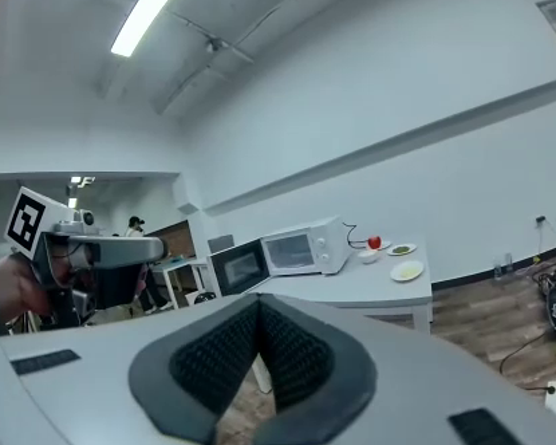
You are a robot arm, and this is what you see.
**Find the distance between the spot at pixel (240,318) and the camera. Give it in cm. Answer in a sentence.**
The spot at pixel (240,318) has a depth from the camera of 9.5cm.

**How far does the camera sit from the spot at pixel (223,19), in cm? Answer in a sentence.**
The spot at pixel (223,19) is at a depth of 148.7cm.

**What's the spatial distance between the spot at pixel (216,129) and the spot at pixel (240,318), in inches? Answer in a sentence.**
The real-world distance between the spot at pixel (216,129) and the spot at pixel (240,318) is approximately 119.5in.

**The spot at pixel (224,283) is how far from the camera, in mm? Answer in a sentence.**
The estimated depth of the spot at pixel (224,283) from the camera is 981mm.

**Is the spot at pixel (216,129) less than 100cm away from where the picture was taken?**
nope

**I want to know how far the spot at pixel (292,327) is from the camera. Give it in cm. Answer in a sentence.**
The distance between the lens and the spot at pixel (292,327) is 8.5cm.

